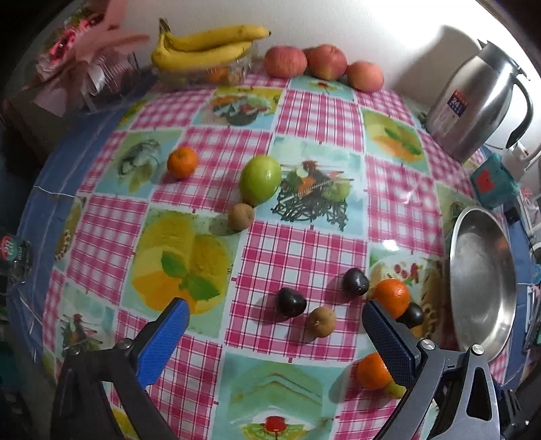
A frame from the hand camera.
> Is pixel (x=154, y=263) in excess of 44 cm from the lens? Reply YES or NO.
NO
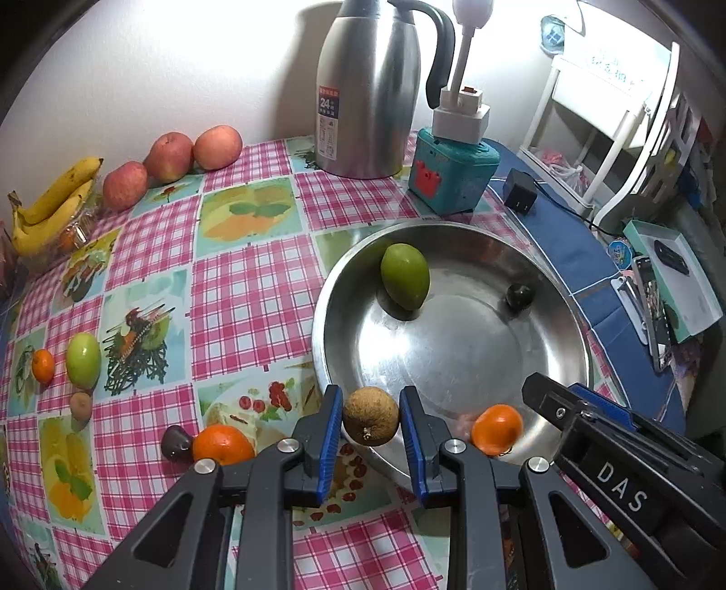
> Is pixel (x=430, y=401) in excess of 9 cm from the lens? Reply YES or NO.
YES
